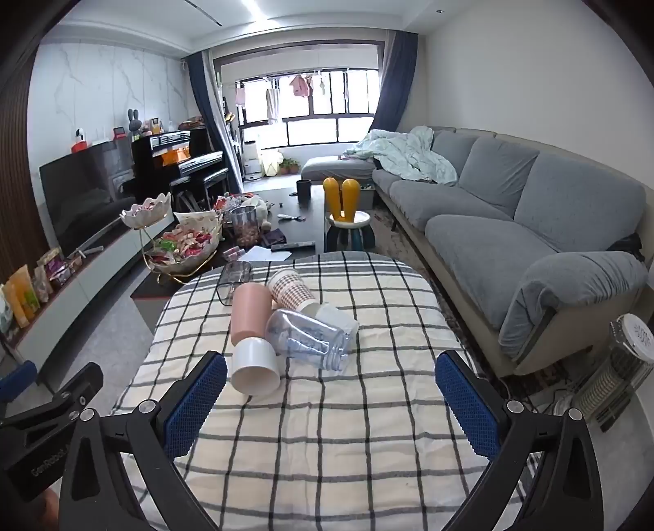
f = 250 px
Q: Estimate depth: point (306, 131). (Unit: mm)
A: Estimated at 4120mm.
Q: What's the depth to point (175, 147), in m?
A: The depth is 2.199m.
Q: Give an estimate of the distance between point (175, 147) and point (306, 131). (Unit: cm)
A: Just about 265.2cm.
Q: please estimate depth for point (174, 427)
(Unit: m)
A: 0.056m from the camera.
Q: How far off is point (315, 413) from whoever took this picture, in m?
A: It's roughly 0.303m from the lens.
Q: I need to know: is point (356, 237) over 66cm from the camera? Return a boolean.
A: True
